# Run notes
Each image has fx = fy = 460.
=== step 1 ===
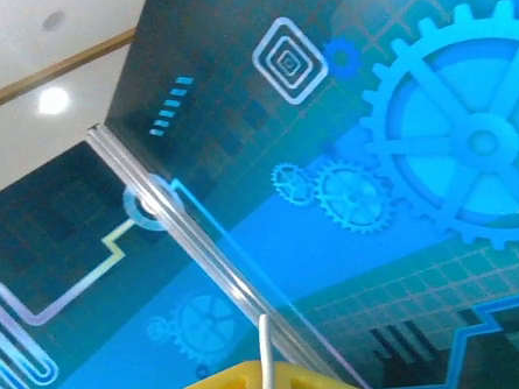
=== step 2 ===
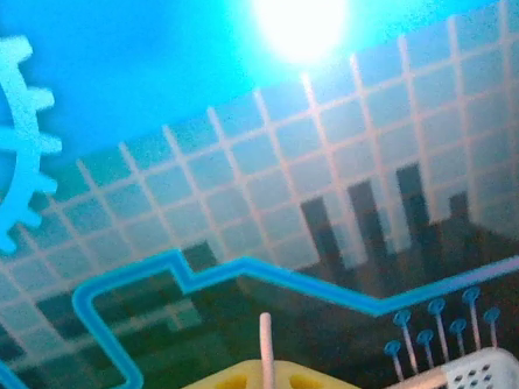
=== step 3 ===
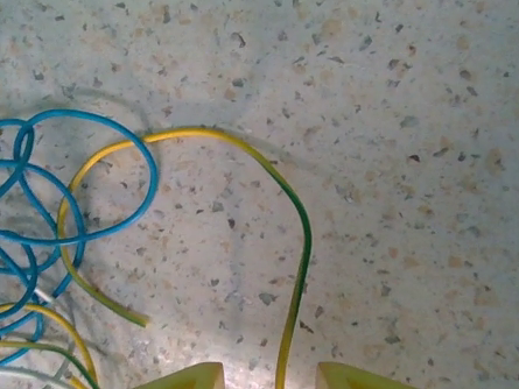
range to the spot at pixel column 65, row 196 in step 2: 0.371 m
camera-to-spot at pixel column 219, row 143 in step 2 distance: 0.363 m
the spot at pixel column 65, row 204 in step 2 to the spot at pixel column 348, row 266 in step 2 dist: 0.256 m
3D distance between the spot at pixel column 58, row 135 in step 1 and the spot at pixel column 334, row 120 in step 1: 3.055 m
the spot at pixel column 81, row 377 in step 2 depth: 0.465 m
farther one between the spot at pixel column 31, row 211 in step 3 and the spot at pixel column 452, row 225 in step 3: the spot at pixel column 31, row 211 in step 3
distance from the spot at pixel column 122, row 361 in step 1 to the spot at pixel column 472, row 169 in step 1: 0.667 m
